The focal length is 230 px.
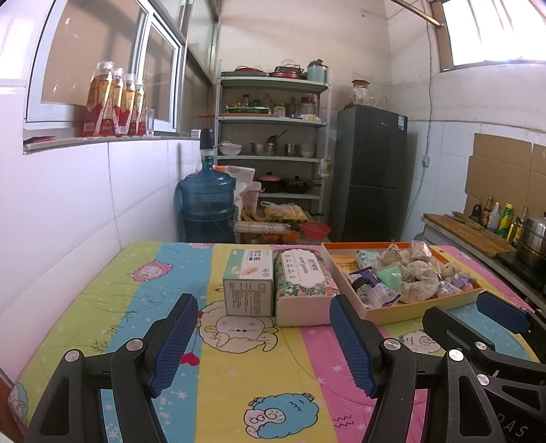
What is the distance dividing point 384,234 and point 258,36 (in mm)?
2472

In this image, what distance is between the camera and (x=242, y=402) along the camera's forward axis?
182mm

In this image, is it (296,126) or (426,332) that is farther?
(296,126)

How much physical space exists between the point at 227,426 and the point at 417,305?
30.5 centimetres

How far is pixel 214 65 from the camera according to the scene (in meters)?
1.979

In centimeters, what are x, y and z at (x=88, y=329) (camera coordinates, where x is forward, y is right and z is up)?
(23.5, -26.8, -15.2)

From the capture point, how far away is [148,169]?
0.683 metres

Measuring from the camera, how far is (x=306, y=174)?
7.865 ft

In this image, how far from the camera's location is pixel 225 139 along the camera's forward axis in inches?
88.01

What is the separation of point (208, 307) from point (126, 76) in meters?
0.620

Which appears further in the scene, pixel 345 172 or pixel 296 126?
pixel 296 126

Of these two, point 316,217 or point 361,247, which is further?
point 316,217

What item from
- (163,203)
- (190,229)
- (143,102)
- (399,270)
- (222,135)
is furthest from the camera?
(222,135)

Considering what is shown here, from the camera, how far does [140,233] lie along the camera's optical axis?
2.085ft

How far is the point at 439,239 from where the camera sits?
43.46 inches

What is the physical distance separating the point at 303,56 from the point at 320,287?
100.65 inches

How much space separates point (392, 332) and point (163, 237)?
0.832m

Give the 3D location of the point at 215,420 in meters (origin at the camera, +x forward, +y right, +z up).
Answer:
(0.159, -0.054, -0.189)

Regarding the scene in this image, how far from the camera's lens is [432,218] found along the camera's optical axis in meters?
1.156

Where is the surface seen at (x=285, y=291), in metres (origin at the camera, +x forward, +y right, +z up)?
(0.288, 0.017, -0.088)

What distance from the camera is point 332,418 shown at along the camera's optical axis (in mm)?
164

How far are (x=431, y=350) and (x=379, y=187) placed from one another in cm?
198.6

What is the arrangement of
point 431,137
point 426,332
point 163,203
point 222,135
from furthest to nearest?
point 222,135 → point 431,137 → point 163,203 → point 426,332
